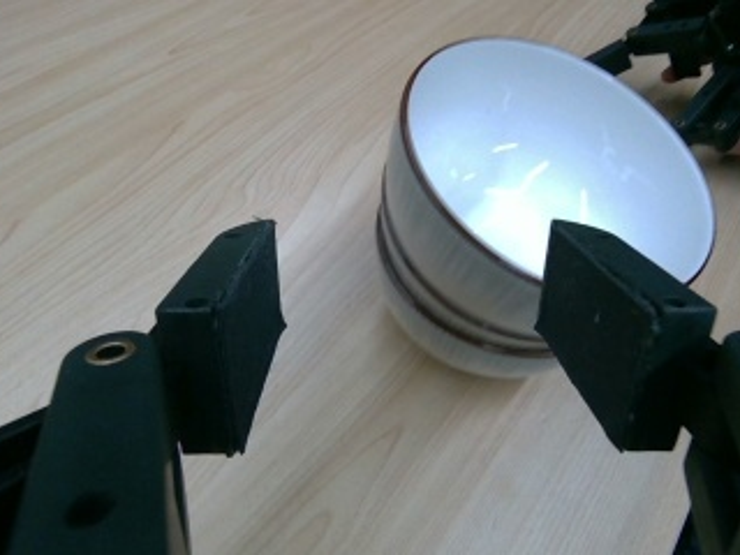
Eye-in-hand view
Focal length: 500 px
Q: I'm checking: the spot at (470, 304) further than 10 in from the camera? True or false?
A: False
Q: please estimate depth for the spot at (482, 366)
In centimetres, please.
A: 20.8
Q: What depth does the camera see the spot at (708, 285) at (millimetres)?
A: 296
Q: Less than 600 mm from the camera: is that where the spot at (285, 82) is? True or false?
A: True
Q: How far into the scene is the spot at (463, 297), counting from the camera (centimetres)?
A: 17.9
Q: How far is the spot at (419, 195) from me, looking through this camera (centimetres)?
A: 17.3
